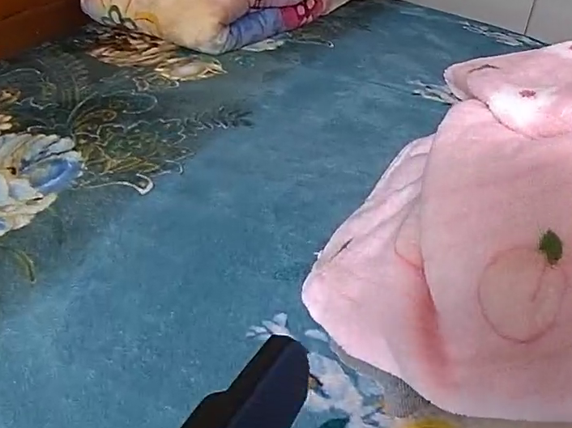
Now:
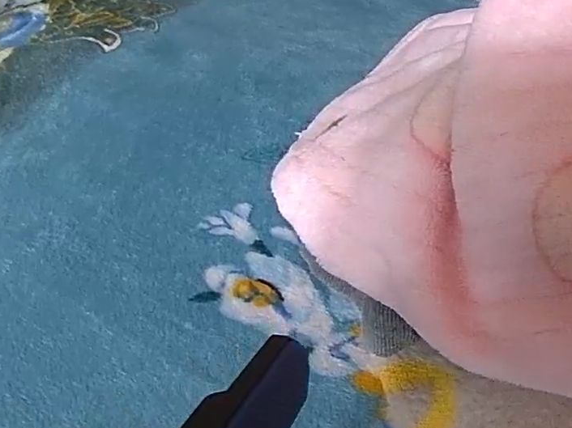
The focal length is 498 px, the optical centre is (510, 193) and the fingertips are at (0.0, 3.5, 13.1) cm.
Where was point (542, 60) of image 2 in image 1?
[471, 191]
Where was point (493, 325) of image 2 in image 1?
[463, 376]
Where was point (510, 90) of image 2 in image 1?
[454, 214]
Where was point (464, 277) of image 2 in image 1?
[442, 346]
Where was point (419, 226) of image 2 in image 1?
[408, 316]
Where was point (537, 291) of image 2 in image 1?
[488, 348]
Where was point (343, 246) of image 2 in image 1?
[358, 335]
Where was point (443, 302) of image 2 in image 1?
[430, 366]
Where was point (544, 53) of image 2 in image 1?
[472, 186]
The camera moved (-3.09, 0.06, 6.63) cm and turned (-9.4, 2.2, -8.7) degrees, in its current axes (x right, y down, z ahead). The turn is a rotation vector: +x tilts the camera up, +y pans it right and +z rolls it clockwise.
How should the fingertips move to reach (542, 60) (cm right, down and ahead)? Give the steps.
In image 1: (471, 191)
Lens distortion: small
With the camera's turn undone = (471, 191) rotated by (9.4, -2.2, 8.7) degrees = (458, 101)
Disparity in x = 458 - 542 = -84 px
Pixels from centre = 458 - 510 = -52 px
Depth = (focal length * move right - pixels from centre * move ahead) / disparity = (498 * (-3.09) - (-52) * 6.63) / (-84) = (-1538.82 - (-344.76)) / (-84) = -1194.06 / (-84) = 14.2 cm
Right of the camera = (x - centre x) * depth / focal length = (542 - 510) * 14.2 / 498 = 0.9 cm
Down from the camera = (y - centre y) * depth / focal length = (60 - 193) * 14.2 / 498 = -3.8 cm
From the fingertips = (right, down, depth) - fingertips = (0.9, -3.8, 14.2) - (0.0, 3.5, 13.1) = (0.9, -7.3, 1.1) cm
Would closing now pinch that exact spot? no
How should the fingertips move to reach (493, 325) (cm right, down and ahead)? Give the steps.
In image 1: (463, 376)
Lens distortion: small
With the camera's turn undone = (463, 376) rotated by (9.4, -2.2, 8.7) degrees = (426, 279)
Disparity in x = 426 - 493 = -67 px
Pixels from centre = 426 - 510 = -84 px
Depth = (focal length * move right - pixels from centre * move ahead) / disparity = (498 * (-3.09) - (-84) * 6.63) / (-67) = (-1538.82 - (-556.92)) / (-67) = -981.9 / (-67) = 14.7 cm
Right of the camera = (x - centre x) * depth / focal length = (493 - 510) * 14.7 / 498 = -0.5 cm
Down from the camera = (y - centre y) * depth / focal length = (325 - 193) * 14.7 / 498 = 3.9 cm
From the fingertips = (right, down, depth) - fingertips = (-0.5, 3.9, 14.7) - (0.0, 3.5, 13.1) = (-0.5, 0.4, 1.6) cm
Would closing now pinch that exact spot? maybe
